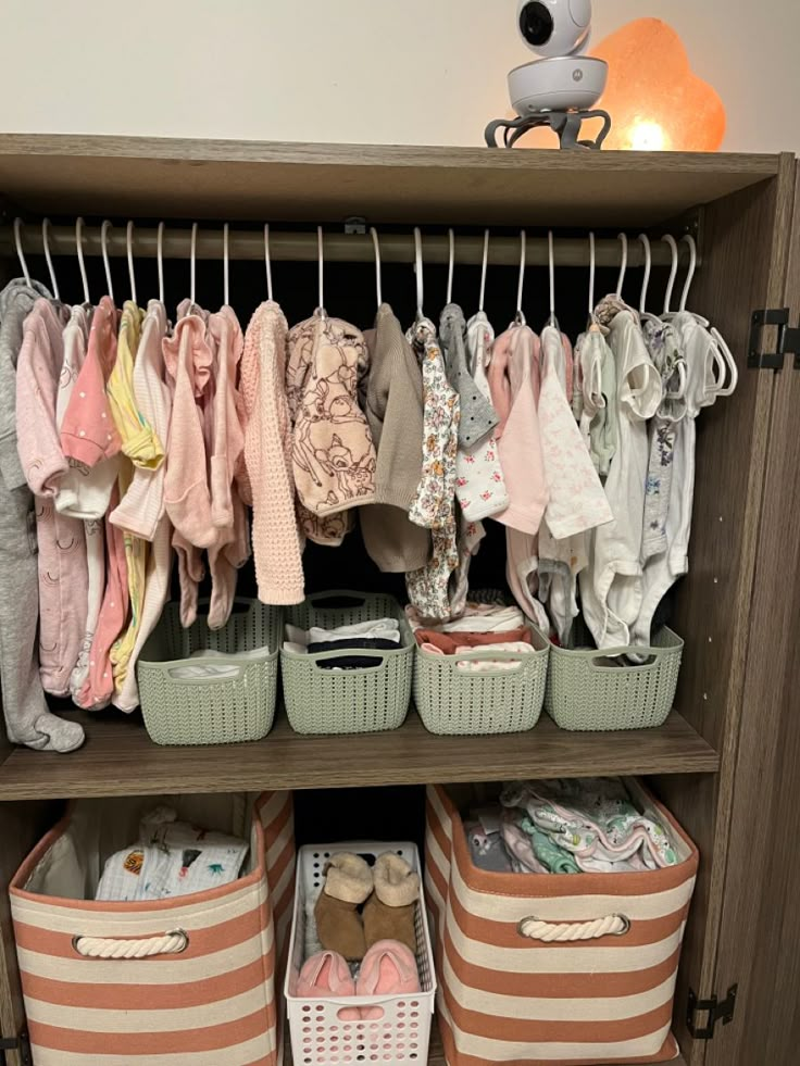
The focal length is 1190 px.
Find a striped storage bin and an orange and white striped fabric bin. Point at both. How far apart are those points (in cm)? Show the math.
Striped storage bin: pixel (155, 947), depth ≈ 142.0 cm
Orange and white striped fabric bin: pixel (553, 954), depth ≈ 148.3 cm
Offset in the image plane ≈ 48.3 cm
Depth offset = 148.3 - 142.0 = 6.3 cm
Straight-line distance = √(offset in the image plane² + depth offset²) = √(48.3² + 6.3²) = 48.7 cm
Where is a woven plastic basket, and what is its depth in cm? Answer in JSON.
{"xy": [347, 686], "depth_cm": 148.8}
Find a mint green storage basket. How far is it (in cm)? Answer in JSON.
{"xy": [217, 694], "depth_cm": 146.5}
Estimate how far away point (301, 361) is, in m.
1.409
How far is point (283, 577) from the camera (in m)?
1.379
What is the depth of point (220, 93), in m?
1.810
